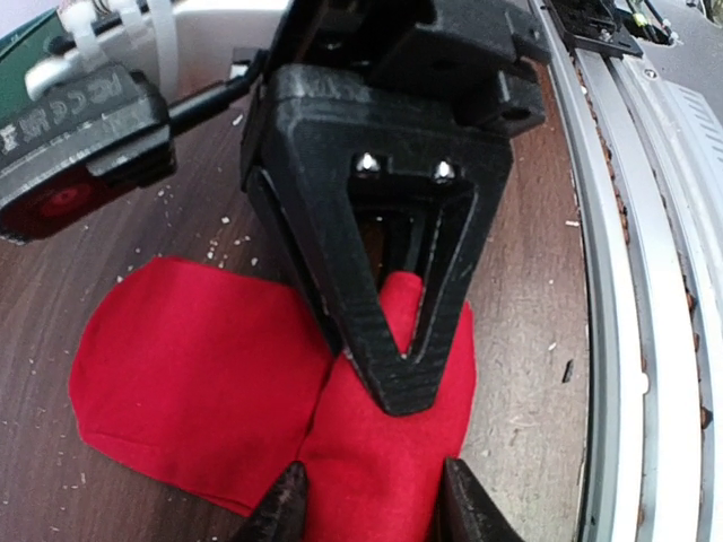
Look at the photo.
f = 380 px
(1) Please give the three-axis offset from the jaws to the red fabric seen at 205,364. [mm] Leave out the unit. Positive means right and down and forward.
Solution: [-60, -8, 36]
